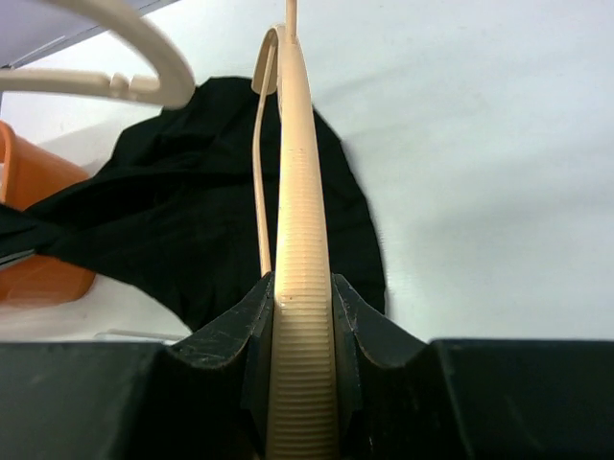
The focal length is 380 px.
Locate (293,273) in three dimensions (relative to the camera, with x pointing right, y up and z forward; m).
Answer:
(-0.004, -0.014, 0.115)

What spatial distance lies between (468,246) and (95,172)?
624 mm

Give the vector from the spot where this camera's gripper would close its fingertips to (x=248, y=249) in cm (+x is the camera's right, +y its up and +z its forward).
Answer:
(-7.2, -0.9, 35.4)

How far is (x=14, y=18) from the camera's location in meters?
0.753

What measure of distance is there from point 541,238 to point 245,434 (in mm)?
432

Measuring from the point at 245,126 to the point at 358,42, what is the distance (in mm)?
204

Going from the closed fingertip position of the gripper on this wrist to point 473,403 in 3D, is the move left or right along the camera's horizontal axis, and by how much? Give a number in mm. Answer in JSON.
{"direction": "right", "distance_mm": 18}

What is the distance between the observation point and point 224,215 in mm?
521

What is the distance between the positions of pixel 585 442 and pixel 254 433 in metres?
0.066

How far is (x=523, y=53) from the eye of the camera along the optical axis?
456mm

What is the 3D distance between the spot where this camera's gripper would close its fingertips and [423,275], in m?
0.327

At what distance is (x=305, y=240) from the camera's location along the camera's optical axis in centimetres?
12.1

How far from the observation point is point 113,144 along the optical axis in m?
0.669

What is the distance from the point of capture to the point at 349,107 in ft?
1.713

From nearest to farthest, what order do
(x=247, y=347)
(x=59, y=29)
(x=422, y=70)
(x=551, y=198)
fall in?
(x=247, y=347), (x=551, y=198), (x=422, y=70), (x=59, y=29)

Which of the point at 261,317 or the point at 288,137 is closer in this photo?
the point at 261,317

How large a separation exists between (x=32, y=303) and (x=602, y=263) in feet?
2.394

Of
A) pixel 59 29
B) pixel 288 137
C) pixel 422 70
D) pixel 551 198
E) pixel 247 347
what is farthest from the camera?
pixel 59 29

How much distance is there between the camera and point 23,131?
2.533 feet

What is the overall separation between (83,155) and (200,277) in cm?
38.7

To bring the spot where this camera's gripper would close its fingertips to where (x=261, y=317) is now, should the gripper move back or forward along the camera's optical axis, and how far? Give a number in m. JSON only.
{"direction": "back", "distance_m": 0.052}

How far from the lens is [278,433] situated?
9.5cm

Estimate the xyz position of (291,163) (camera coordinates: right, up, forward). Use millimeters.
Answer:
(-5, 24, 138)

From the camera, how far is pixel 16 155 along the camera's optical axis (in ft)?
1.658

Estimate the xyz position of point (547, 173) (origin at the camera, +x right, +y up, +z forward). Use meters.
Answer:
(0.272, 0.062, 0.419)

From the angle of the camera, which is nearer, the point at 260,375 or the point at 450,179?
the point at 260,375

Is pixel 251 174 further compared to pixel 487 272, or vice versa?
pixel 251 174
